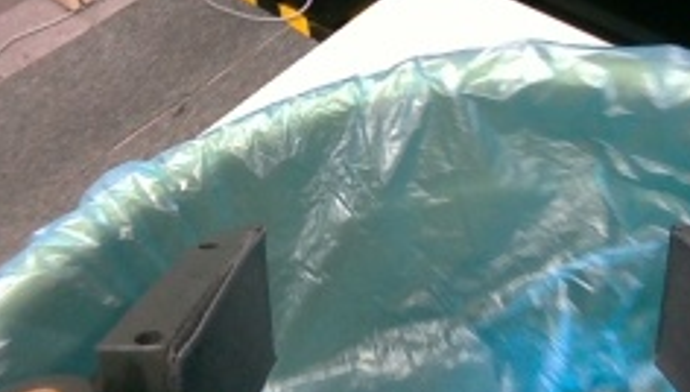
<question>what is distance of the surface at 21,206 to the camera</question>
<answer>About 1.22 metres from the camera.</answer>
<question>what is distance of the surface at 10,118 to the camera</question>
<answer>About 1.36 metres from the camera.</answer>
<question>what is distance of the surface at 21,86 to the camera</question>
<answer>About 1.42 metres from the camera.</answer>
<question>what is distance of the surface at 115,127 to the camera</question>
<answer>About 1.32 metres from the camera.</answer>
